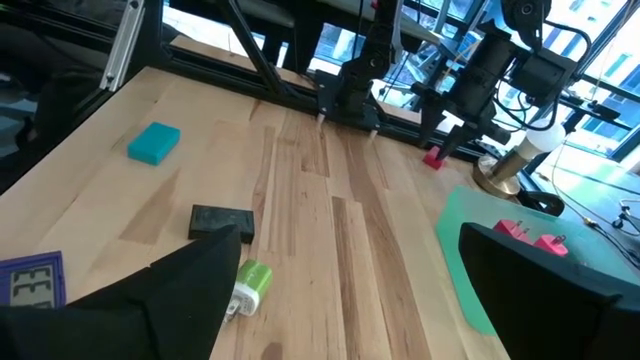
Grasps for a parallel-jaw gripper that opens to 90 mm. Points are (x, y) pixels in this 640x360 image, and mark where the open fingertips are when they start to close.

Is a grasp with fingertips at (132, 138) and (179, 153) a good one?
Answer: Yes

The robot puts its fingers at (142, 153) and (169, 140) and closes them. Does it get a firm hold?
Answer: No

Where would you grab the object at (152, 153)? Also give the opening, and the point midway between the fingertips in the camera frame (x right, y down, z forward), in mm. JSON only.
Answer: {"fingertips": [[117, 144], [189, 146]], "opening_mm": 79, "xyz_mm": [-207, -42, 391]}

